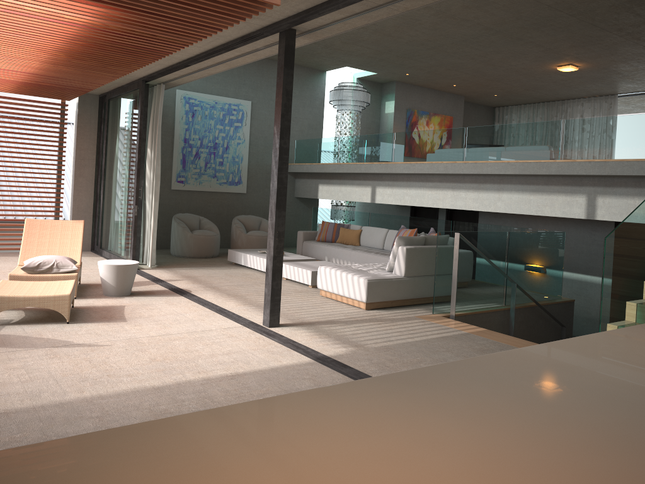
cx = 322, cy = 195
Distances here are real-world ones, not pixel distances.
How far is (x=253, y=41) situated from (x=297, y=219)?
770 cm

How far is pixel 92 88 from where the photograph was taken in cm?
863

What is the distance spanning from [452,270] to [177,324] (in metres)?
3.27

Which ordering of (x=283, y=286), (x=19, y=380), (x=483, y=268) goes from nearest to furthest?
(x=19, y=380) < (x=483, y=268) < (x=283, y=286)

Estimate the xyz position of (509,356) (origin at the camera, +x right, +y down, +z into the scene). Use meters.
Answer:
(0.57, 0.49, 1.68)

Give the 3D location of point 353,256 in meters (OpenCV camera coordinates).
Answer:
(0.53, 1.03, 9.41)

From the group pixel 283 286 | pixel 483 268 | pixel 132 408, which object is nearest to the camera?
pixel 132 408

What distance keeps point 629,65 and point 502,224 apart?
4.44 meters

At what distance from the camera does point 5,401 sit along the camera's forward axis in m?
3.38

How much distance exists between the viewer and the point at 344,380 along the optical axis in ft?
13.5

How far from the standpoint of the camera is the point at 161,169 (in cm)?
1130

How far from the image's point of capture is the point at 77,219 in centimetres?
1039

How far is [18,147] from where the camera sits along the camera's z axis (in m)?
9.83

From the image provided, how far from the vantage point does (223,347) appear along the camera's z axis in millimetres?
4779

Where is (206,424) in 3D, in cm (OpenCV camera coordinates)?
(-23, 44, 108)

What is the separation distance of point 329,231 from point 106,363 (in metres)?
6.69

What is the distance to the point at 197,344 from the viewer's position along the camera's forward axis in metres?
4.83

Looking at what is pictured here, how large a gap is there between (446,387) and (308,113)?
1223 centimetres

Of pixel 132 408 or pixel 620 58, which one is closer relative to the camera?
pixel 132 408

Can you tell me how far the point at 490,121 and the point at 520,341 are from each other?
1288 centimetres

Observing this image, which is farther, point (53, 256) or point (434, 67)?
point (434, 67)

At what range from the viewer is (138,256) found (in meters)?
9.07
